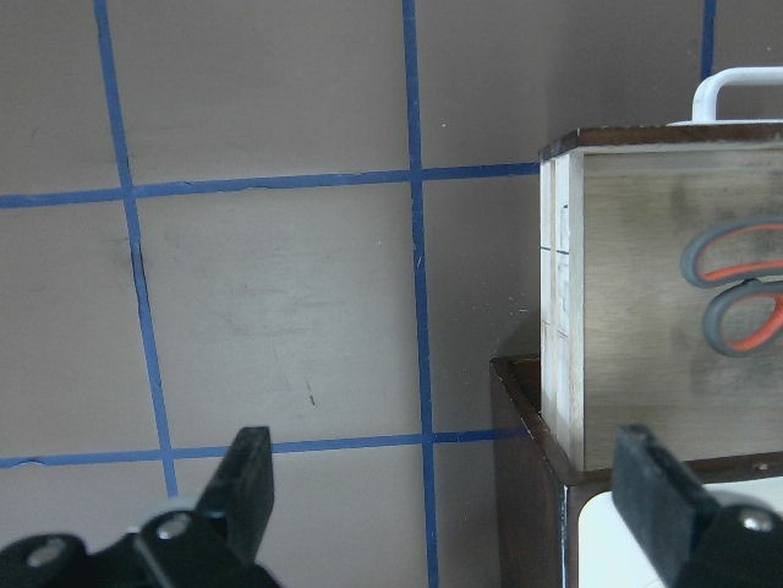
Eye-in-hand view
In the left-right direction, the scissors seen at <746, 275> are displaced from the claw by 8.2 inches to the right.
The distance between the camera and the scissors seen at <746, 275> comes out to 14.7 inches.
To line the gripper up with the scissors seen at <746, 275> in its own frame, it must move 0.2 inches up.
